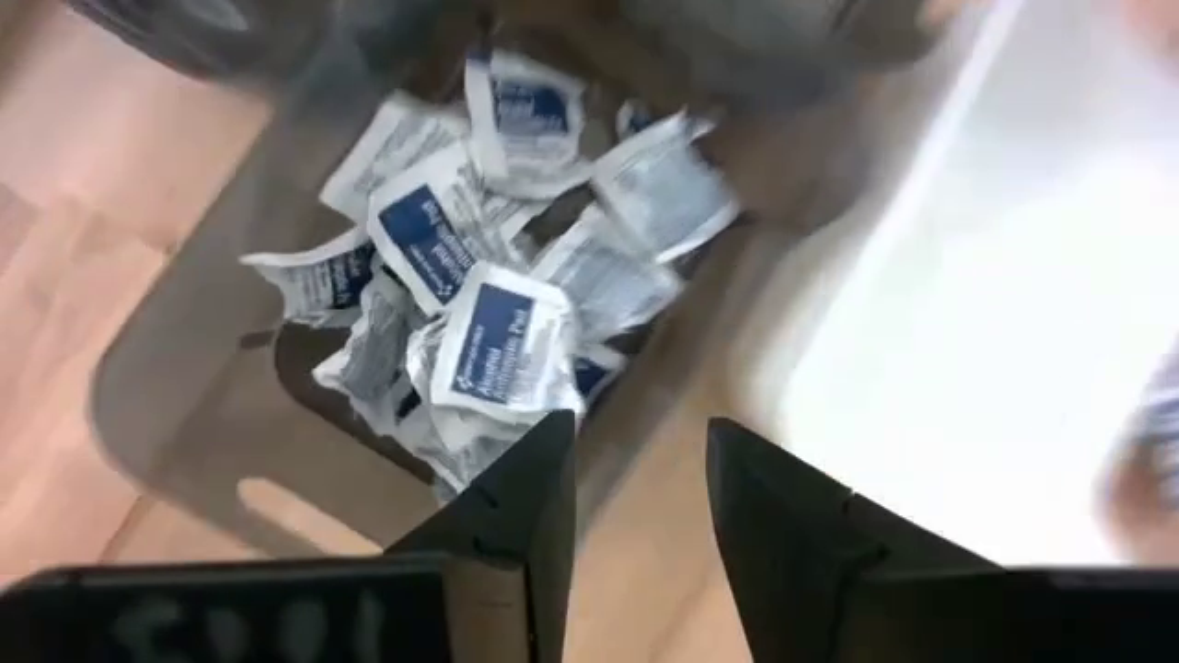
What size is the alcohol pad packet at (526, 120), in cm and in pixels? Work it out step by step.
Physical size ≈ 4.9 cm
Edges: (521, 55), (533, 197)
Size in the image = √((533 − 521)² + (197 − 55)²) = 143 px
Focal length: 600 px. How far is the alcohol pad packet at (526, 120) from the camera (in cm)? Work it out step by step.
Depth = focal length × physical size ÷ size in the image = 600 × 4.9 ÷ 143 = 20.6 cm
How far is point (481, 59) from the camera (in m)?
0.199
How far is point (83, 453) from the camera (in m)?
0.225
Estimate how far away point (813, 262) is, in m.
0.183
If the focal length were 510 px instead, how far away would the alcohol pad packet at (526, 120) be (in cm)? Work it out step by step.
Depth = focal length × physical size ÷ size in the image = 510 × 4.9 ÷ 143 = 17.5 cm
